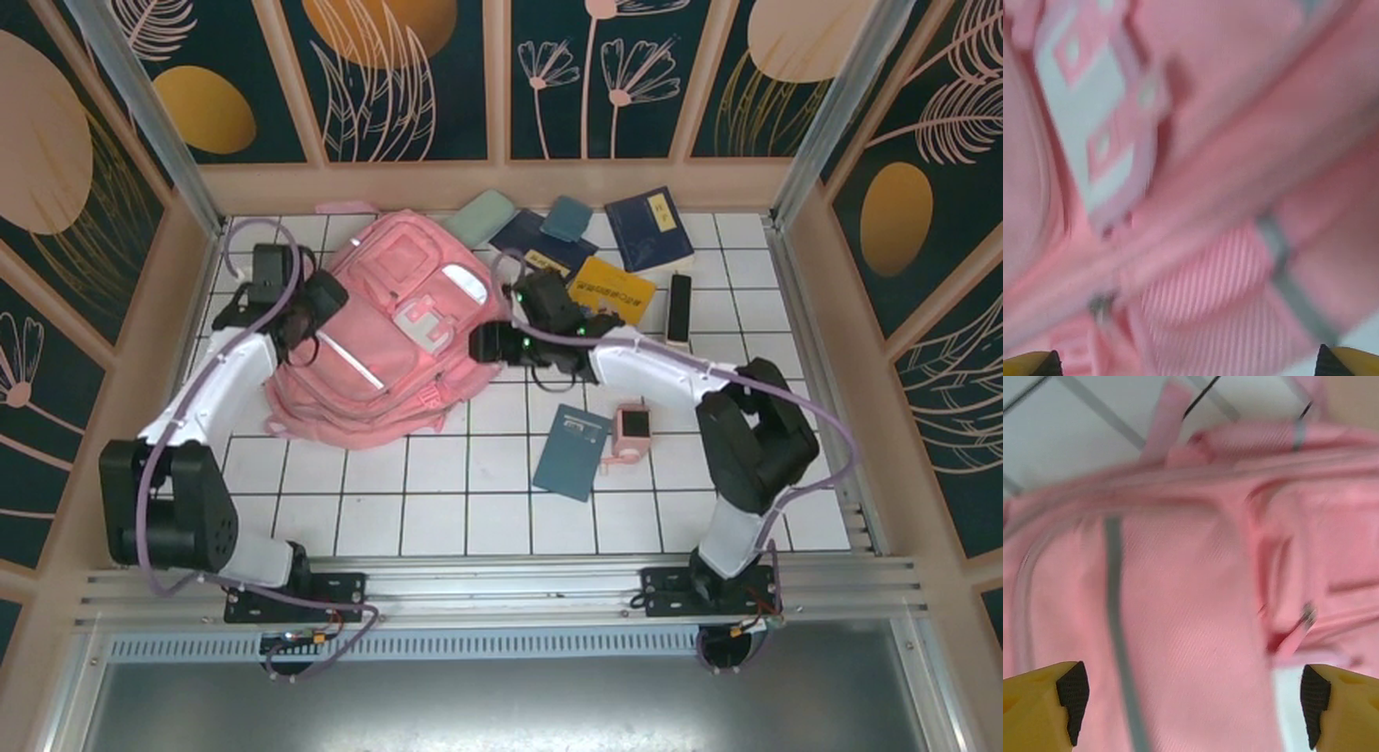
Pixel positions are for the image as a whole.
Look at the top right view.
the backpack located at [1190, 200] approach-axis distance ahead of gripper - 3.2 inches
